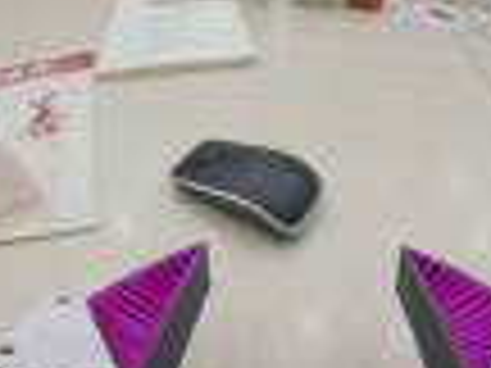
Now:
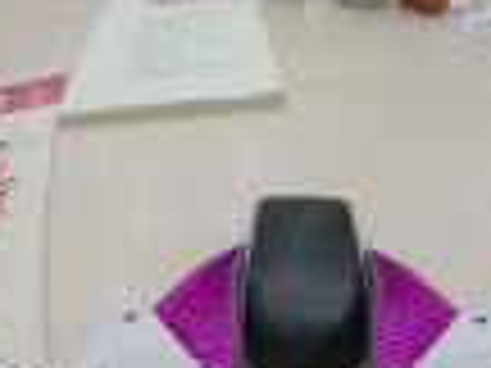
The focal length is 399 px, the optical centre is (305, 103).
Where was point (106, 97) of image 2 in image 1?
[131, 62]
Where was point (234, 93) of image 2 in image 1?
[222, 57]
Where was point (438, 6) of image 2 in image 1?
[375, 4]
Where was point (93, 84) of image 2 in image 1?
[119, 53]
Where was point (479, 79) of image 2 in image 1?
[401, 51]
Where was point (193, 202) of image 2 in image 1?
[198, 118]
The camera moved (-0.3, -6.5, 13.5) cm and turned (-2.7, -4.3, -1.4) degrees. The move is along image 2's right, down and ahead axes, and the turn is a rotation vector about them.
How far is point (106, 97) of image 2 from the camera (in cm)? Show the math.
In image 1: (131, 62)
Lens distortion: too large to triangulate
Depth by eye: about 28.6 cm
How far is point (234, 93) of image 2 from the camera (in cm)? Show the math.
In image 1: (222, 57)
Lens distortion: small
Corrected for the turn = (222, 57) rotated by (2.7, 4.3, 1.4) degrees = (254, 37)
Shift in y = 37 - 93 = -56 px
Pixels from centre = 37 - 103 = -66 px
Depth = (focal length * move down - pixels from centre * move ahead) / shift = (399 * (-6.5) - (-66) * 13.5) / (-56) = (-2593.5 - (-891)) / (-56) = -1702.5 / (-56) = 30.4 cm
